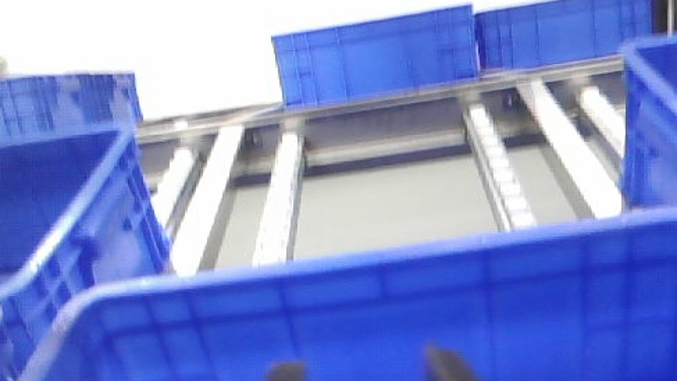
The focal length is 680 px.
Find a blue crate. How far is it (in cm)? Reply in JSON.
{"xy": [408, 53], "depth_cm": 146.9}
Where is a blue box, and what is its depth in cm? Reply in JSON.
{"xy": [581, 27], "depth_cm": 180.1}
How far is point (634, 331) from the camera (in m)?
0.484
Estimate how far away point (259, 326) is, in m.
0.481
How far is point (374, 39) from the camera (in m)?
1.467
